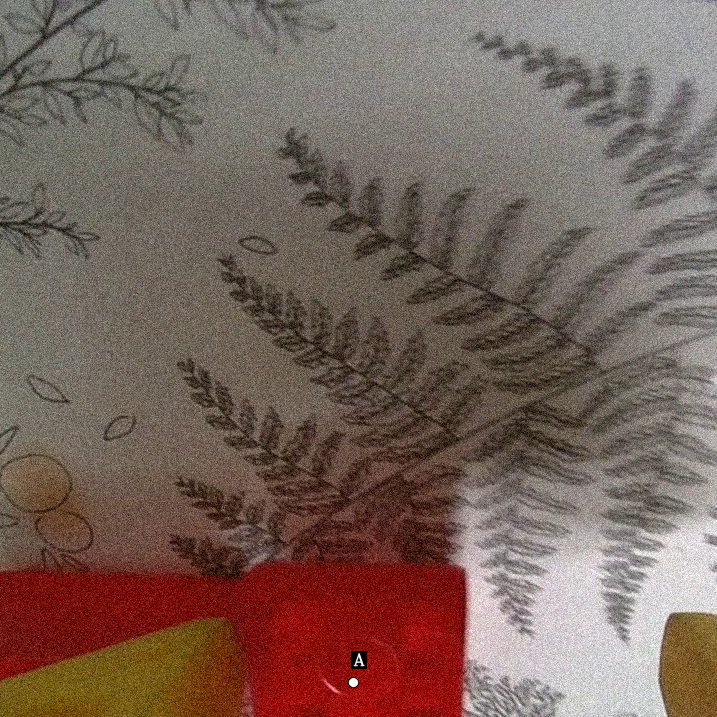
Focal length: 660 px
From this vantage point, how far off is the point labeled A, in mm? Around 97mm.
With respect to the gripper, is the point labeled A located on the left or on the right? Left.
